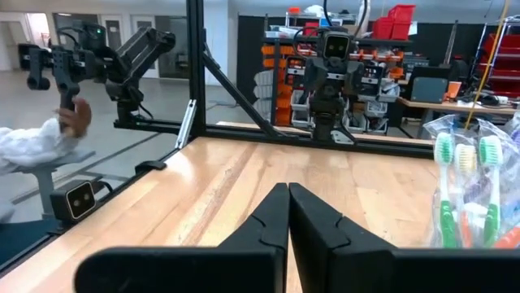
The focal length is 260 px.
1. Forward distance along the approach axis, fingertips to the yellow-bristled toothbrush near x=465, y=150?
13.5 centimetres
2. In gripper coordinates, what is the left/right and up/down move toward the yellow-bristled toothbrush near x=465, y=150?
right: 18.2 centimetres and down: 3.3 centimetres
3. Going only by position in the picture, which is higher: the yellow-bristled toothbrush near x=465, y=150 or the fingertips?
the yellow-bristled toothbrush near x=465, y=150
